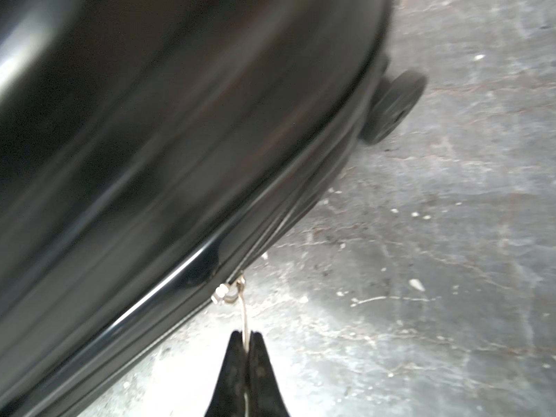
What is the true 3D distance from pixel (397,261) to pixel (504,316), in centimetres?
Roughly 6.4 cm
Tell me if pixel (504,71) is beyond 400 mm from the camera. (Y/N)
N
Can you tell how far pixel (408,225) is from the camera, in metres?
Roughly 0.183 m
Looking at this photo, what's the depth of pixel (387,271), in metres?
Roughly 0.177 m
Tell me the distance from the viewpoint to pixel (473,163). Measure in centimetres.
Roughly 18.7 cm
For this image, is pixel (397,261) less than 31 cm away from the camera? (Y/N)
Y
